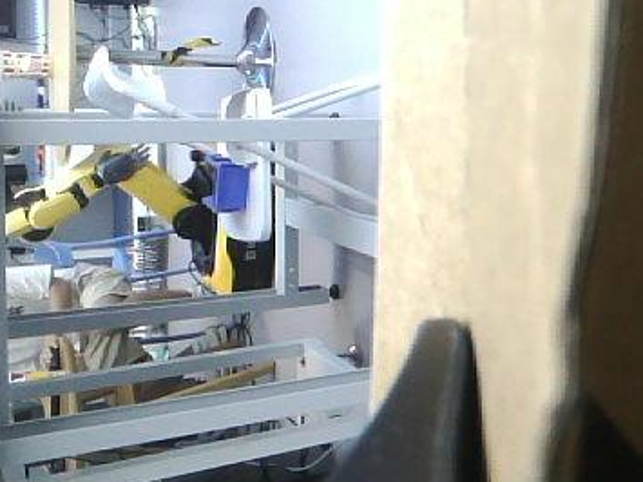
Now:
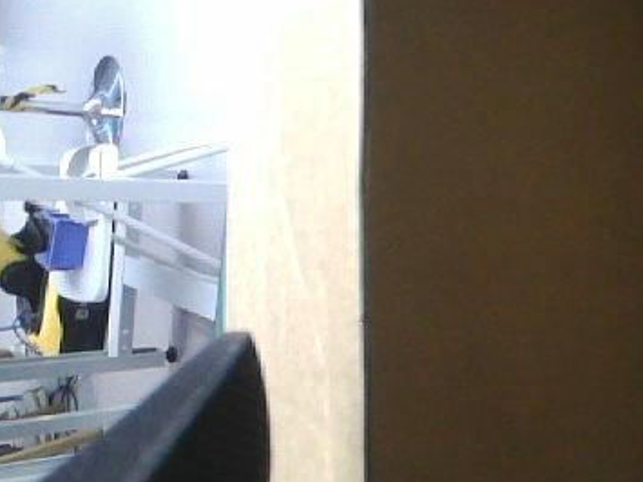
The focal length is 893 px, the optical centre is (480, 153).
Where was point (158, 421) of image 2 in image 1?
on the gripper
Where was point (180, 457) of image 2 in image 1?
on the gripper
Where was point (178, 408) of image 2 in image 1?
on the gripper
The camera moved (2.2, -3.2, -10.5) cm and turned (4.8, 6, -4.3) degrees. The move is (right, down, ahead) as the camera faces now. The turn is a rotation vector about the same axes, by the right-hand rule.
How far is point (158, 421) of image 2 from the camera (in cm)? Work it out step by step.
In image 1: it moves with the camera, so can't triangulate
Depth by eye: about 9.2 cm
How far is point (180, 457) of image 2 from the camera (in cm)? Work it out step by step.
In image 1: it moves with the camera, so can't triangulate
Depth by eye: about 9.0 cm
